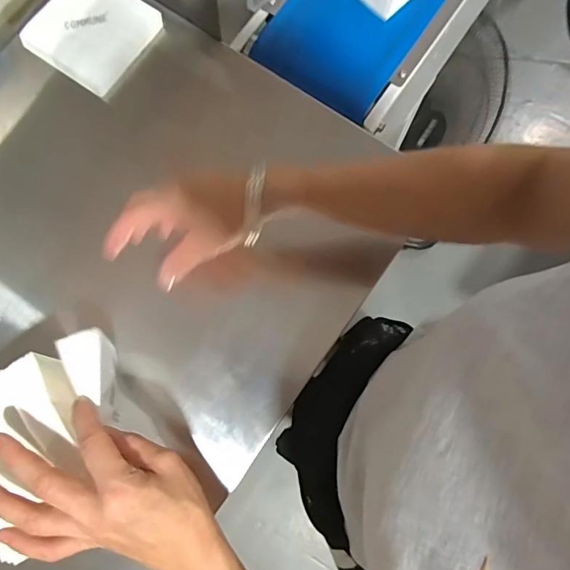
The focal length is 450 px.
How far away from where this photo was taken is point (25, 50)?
0.541 m

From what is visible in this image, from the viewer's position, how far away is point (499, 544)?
19.0 cm

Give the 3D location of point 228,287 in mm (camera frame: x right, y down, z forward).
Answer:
(-66, 5, 527)

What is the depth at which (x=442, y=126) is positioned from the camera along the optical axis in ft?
3.657

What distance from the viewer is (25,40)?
0.534m

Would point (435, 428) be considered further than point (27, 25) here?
No

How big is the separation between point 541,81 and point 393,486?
1700 mm

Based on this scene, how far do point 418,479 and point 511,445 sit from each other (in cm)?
5.1

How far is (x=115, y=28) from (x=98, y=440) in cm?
46.9

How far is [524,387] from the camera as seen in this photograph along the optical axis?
213mm

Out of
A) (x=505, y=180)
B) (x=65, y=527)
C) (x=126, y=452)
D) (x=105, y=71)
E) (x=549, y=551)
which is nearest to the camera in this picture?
(x=549, y=551)

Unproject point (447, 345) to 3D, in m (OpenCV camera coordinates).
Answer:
(0.096, 0.037, 0.273)

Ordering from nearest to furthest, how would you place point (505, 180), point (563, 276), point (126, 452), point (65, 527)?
point (563, 276)
point (65, 527)
point (126, 452)
point (505, 180)

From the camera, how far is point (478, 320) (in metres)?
0.261

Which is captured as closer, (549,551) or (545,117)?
(549,551)

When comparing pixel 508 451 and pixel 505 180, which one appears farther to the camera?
pixel 505 180

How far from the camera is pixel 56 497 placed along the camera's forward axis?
26.8 centimetres

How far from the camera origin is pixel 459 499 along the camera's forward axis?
21.2 cm

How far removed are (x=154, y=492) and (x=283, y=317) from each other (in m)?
0.276

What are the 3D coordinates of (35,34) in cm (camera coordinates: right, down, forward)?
(-28.5, -28.1, 53.5)

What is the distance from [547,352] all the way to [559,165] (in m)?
0.188

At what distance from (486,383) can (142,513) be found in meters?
0.216

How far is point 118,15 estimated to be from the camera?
540 millimetres
